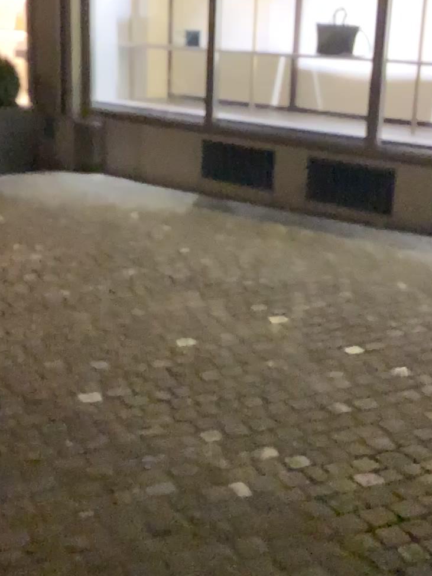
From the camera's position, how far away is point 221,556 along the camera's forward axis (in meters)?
2.52

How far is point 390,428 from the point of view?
3286 millimetres

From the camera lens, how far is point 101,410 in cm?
344

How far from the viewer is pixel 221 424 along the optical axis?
3330 millimetres

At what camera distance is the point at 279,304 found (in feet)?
15.0

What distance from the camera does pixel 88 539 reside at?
8.54ft

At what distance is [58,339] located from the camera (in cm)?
413
